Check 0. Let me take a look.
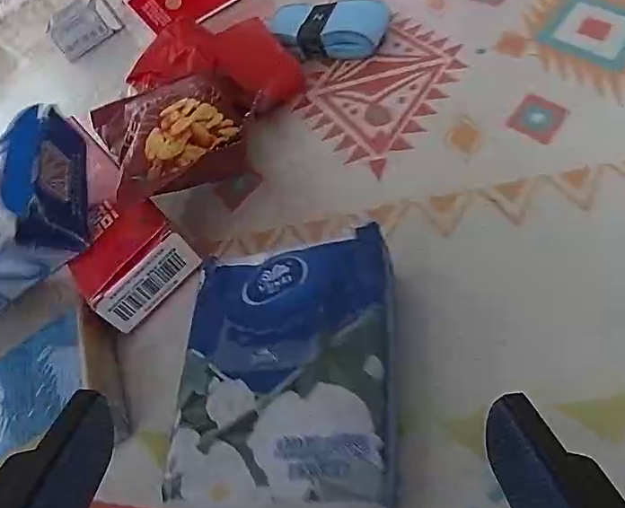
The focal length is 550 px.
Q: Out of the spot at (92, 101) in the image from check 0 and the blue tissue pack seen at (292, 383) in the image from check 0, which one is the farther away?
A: The spot at (92, 101) in the image from check 0.
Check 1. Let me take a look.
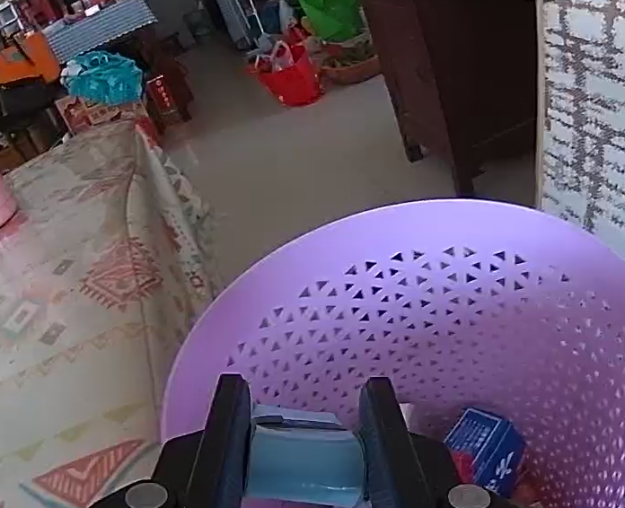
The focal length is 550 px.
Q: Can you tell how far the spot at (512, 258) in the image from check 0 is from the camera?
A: 15 centimetres.
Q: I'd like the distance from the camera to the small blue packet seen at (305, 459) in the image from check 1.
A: 11 centimetres.
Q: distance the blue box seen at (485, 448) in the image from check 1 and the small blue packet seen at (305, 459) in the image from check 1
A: 26 centimetres.
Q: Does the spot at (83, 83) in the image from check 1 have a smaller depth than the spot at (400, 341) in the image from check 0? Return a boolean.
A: False
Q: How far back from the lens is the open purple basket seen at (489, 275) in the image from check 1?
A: 30 centimetres.
